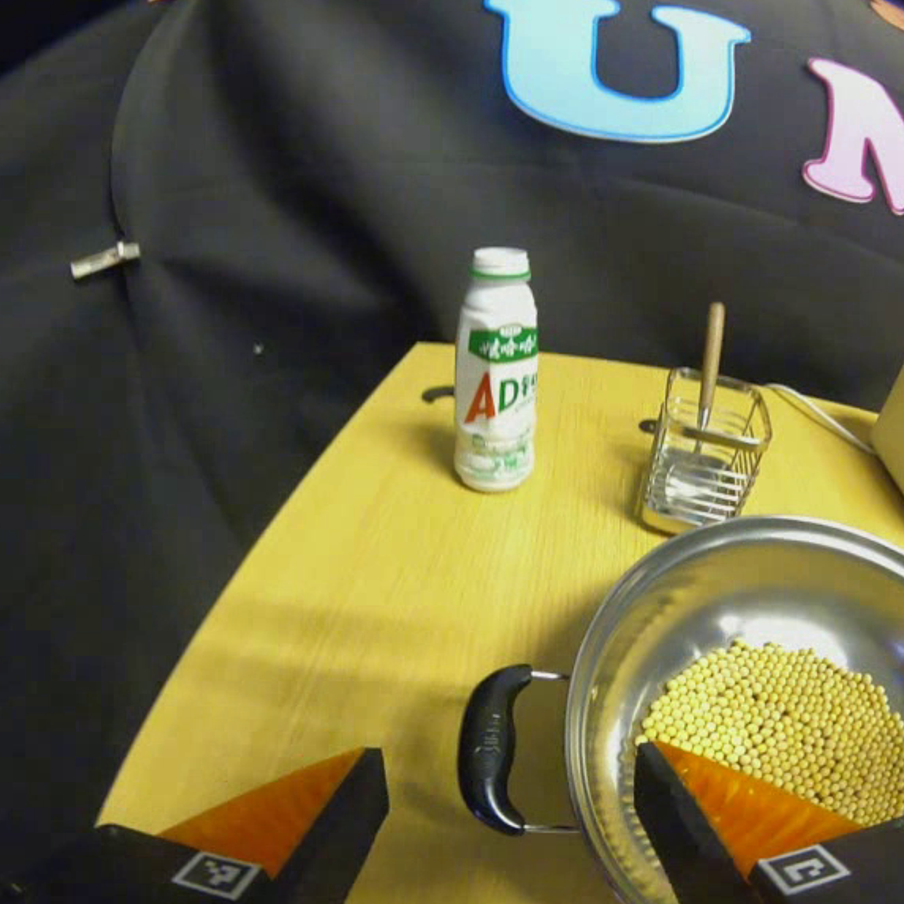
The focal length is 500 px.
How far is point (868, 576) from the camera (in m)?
0.254
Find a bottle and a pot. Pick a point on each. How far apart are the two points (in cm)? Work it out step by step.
Bottle: at (495, 321), depth ≈ 29.8 cm
Pot: at (791, 582), depth ≈ 27.4 cm
Difference across the image ≈ 26.2 cm
Depth difference = 29.8 - 27.4 = 2.4 cm
Straight-line distance = √(difference across the image² + depth difference²) = √(26.2² + 2.4²) = 26.3 cm
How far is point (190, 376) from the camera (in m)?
0.567
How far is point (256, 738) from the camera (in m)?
0.219
